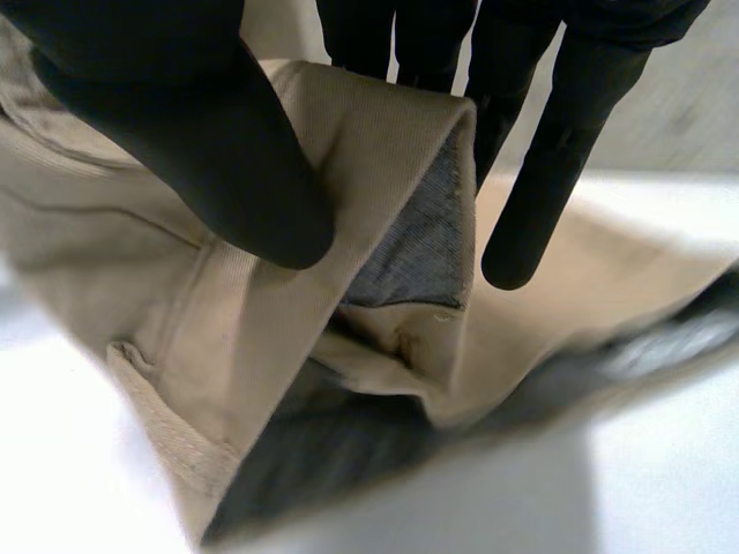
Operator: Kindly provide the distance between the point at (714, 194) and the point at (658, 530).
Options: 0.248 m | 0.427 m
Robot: 0.427 m
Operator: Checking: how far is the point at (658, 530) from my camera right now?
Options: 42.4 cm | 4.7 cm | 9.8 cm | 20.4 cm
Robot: 20.4 cm
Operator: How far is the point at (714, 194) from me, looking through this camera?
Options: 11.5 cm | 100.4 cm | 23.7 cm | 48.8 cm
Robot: 48.8 cm
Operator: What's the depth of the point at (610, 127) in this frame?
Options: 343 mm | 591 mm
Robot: 591 mm
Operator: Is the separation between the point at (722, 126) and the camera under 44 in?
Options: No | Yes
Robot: Yes
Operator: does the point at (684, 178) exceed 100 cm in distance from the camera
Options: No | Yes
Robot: No
